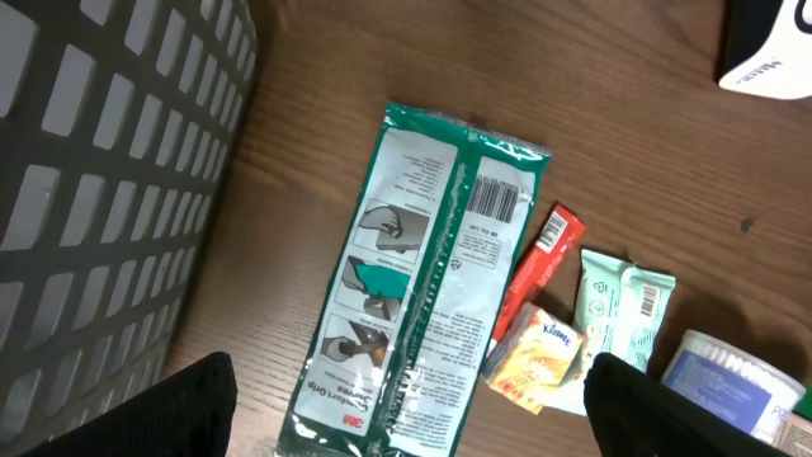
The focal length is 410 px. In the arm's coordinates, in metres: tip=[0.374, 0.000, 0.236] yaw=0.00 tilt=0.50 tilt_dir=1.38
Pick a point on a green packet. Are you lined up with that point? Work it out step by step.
Green packet: at (449, 191)
Going straight down, the gripper lands at: (376, 281)
Offset right in the picture ≈ 0.056 m
Offset up in the picture ≈ 0.071 m
Picture right, in the arm's axes = (cos(yaw), sin(yaw)) = (cos(0.00), sin(0.00)) = (1.000, 0.000)
Picture up, in the arm's axes = (-sin(yaw), cos(yaw)) = (0.000, 1.000)
Move = offset right * picture right + offset up * picture up = 0.056 * (1.000, 0.000) + 0.071 * (0.000, 1.000) = (0.056, 0.071) m
Goal = tip + move = (0.374, 0.000) + (0.056, 0.071) = (0.430, 0.071) m
Length of the move = sqrt(0.056^2 + 0.071^2) = 0.090 m
Lined up (within 0.02 m)? 0.090 >= 0.02, so no
